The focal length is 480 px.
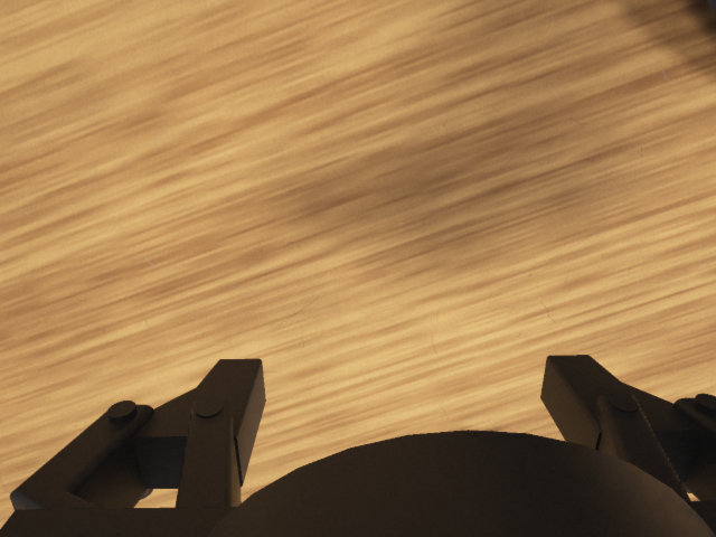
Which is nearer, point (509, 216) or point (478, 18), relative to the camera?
point (478, 18)

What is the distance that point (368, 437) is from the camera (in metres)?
0.208

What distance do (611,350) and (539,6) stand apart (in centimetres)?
13.4

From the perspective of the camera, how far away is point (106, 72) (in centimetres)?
16.3

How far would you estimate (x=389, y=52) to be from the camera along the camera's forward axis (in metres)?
0.163

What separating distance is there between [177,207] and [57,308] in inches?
2.52

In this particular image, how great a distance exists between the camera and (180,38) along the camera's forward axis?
16.0cm

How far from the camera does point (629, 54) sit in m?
0.165

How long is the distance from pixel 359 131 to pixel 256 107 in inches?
1.44

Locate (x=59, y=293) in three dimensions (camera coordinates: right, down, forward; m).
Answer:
(-0.115, 0.010, 0.186)

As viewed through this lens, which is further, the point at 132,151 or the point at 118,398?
the point at 118,398

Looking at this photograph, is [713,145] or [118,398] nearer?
[713,145]

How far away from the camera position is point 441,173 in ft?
0.576

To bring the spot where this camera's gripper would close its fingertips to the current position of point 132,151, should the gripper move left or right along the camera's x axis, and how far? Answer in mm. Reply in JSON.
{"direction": "left", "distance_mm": 90}

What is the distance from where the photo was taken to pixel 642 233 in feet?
0.603

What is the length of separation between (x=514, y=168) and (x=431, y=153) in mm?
31

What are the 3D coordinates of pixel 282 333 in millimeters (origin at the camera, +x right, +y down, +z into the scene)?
(-30, 26, 193)

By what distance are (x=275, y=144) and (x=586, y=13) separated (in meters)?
0.114

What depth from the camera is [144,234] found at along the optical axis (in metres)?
0.180

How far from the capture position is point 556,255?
186mm

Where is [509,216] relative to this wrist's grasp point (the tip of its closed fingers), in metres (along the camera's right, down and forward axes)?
(0.047, -0.044, 0.076)

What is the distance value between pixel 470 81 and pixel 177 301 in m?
0.136

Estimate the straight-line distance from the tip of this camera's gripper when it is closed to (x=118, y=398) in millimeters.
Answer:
148

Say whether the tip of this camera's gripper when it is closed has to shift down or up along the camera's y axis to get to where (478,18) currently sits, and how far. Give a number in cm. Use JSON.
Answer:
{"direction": "up", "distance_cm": 10.8}

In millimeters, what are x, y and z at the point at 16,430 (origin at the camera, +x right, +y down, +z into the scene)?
(-144, 68, 203)
